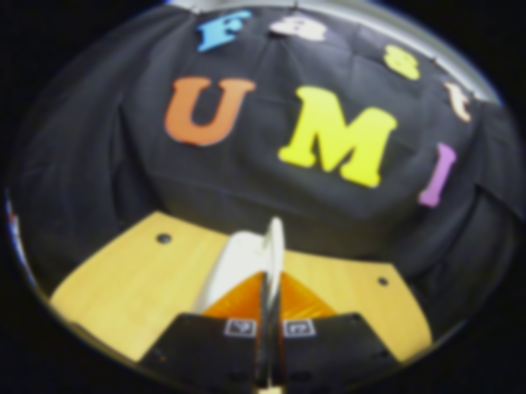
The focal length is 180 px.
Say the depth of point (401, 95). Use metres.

0.371

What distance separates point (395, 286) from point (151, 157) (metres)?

1.162

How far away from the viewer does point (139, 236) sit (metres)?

0.474

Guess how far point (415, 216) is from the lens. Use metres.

0.524

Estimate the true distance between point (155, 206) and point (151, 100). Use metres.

0.506

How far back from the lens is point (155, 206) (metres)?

0.653

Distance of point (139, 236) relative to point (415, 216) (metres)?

1.060

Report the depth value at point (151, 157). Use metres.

0.571

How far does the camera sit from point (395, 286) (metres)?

0.486

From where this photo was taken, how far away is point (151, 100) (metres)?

0.482

